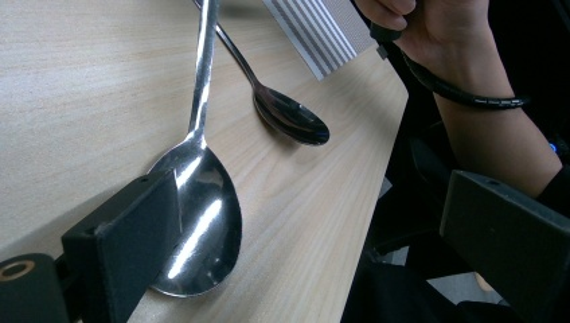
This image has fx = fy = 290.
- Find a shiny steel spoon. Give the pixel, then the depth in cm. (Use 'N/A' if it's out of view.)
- <195, 222>, 9.7 centimetres
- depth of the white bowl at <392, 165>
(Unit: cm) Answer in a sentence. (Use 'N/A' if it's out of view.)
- N/A
